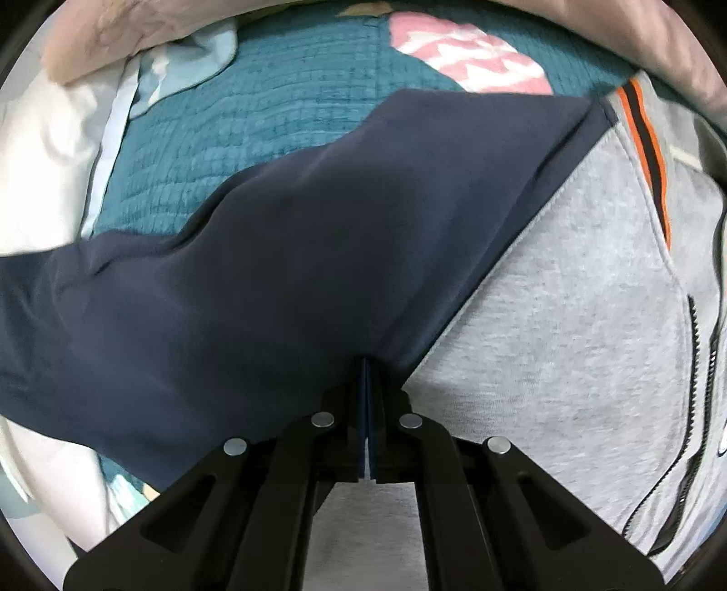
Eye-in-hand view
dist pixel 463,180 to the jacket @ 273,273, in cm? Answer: 9.0cm
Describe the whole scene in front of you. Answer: My two dark gripper fingers are at the bottom of the view, over a grey garment with a dark navy section and a zip. The garment lies on a teal, quilted-looking fabric with patterned patches. Pale white and pinkish fabric can be seen around the edges.
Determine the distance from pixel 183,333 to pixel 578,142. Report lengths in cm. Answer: 23.4cm
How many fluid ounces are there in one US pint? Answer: 16 US fluid ounces
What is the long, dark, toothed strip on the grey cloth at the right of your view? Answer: A zip
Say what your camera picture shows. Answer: It shows a gripper above a grey and navy piece of clothing spread over teal patterned fabric.
